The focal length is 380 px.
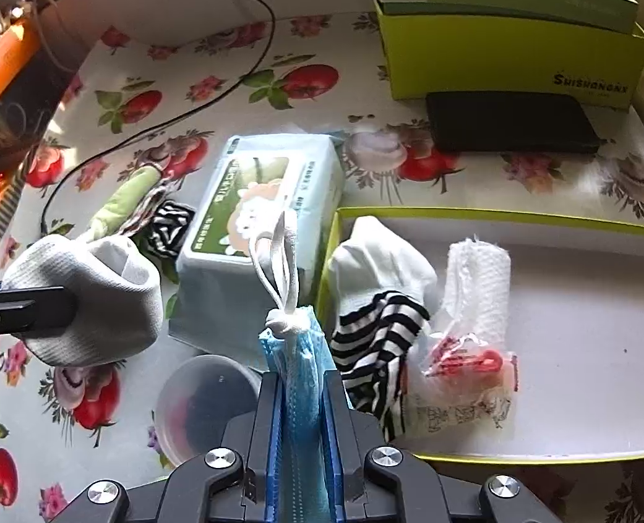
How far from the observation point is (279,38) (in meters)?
0.46

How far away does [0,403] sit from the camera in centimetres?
29.6

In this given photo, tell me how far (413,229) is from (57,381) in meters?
0.35

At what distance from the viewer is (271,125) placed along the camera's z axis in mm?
372

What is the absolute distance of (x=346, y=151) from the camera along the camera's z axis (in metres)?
0.33

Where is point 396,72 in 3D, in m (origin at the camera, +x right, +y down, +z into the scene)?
(0.072, -0.179, 0.324)

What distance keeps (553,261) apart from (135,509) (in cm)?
27.9

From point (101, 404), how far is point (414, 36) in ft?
1.37

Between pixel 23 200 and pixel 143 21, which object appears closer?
pixel 23 200

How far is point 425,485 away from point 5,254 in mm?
557

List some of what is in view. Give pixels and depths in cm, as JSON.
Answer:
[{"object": "white sock", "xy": [378, 260], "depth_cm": 22.1}, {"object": "small plastic packet", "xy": [465, 384], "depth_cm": 17.2}, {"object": "black-and-white striped sock", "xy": [372, 353], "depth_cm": 19.5}, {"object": "folded blue face mask", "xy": [298, 391], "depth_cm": 10.4}, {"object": "white gauze roll", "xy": [477, 272], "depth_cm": 22.4}]

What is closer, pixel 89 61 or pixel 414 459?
pixel 414 459

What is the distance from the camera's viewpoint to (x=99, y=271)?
14.3cm

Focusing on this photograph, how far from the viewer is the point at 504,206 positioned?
0.27 metres

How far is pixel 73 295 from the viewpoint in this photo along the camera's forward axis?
141 millimetres

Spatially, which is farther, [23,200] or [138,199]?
[23,200]

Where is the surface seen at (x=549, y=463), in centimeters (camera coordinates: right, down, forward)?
(12.6, 10.6, 15.8)

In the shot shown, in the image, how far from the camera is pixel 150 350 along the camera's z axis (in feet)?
0.93
